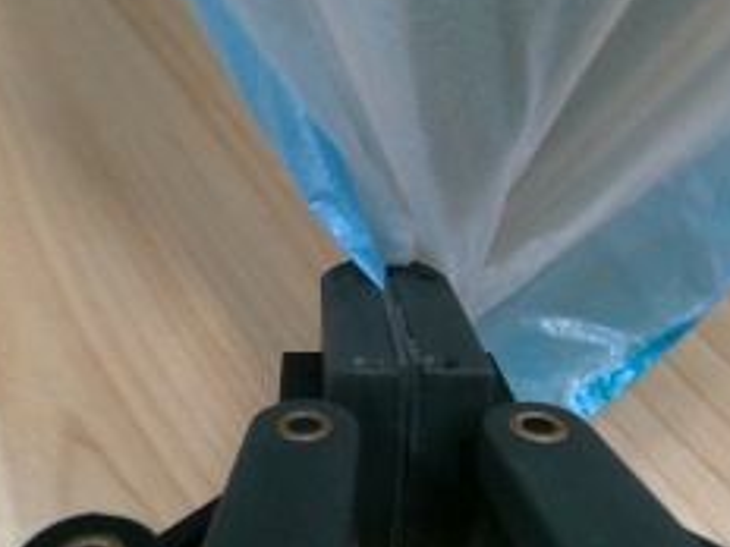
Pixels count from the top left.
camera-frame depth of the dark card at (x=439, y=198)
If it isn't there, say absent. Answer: absent
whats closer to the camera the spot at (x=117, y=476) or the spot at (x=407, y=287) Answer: The spot at (x=407, y=287).
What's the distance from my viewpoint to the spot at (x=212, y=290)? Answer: 14.1 centimeters.
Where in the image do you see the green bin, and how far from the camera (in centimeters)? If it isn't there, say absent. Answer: absent
